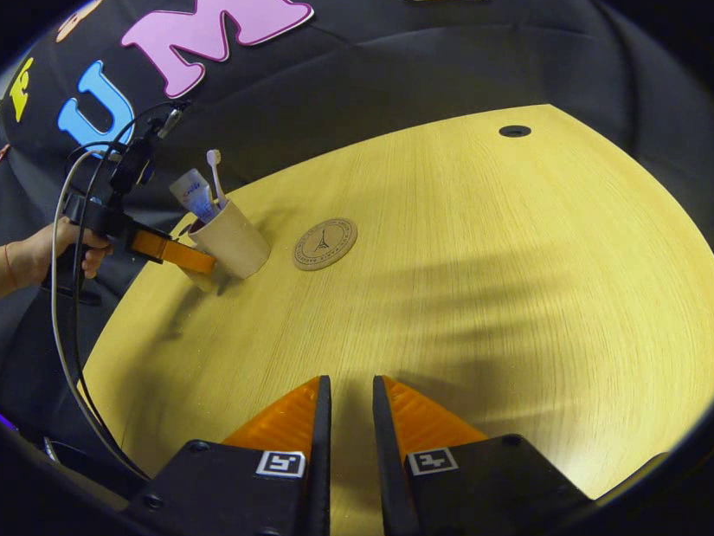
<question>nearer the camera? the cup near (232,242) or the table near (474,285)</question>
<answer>Comparing the cup near (232,242) with the table near (474,285), the nearer to the camera is the table.</answer>
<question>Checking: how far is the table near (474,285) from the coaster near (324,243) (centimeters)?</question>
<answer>Between the table near (474,285) and the coaster near (324,243), the distance is 19.5 centimeters.</answer>
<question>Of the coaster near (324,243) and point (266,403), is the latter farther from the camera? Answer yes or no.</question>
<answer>No.</answer>
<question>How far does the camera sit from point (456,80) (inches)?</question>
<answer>The distance between the lens and point (456,80) is 15.6 inches.</answer>
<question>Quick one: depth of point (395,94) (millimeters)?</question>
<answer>The estimated depth of point (395,94) from the camera is 444 millimeters.</answer>
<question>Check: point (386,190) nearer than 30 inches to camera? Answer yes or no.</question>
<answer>Yes.</answer>
